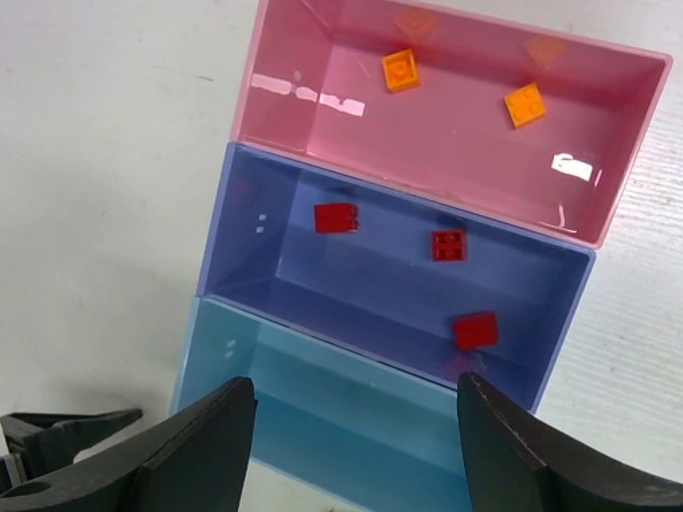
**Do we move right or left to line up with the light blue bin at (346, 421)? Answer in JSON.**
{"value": "left"}

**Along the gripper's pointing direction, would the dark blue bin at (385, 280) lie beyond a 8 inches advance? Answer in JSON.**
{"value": false}

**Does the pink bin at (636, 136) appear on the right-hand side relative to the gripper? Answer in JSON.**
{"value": true}

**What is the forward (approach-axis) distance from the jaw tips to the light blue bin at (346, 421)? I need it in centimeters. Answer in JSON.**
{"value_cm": 7.9}

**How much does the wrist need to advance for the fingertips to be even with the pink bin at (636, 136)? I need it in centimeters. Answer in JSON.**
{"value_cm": 9.9}

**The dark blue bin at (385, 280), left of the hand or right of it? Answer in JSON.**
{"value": "right"}

